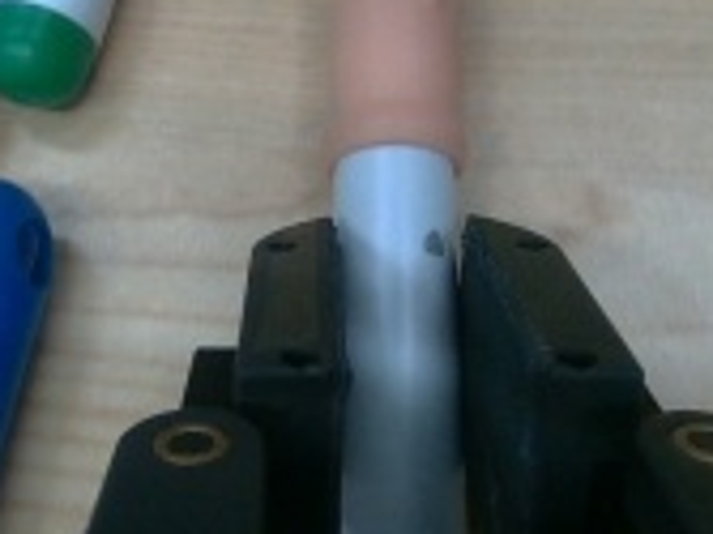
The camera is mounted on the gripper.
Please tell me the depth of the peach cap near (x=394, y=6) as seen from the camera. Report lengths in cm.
10.0

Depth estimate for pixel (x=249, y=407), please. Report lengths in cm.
7.5

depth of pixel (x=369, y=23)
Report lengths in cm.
10.0

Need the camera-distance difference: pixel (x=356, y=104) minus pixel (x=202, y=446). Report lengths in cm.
2.5

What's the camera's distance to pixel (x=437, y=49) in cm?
10.3

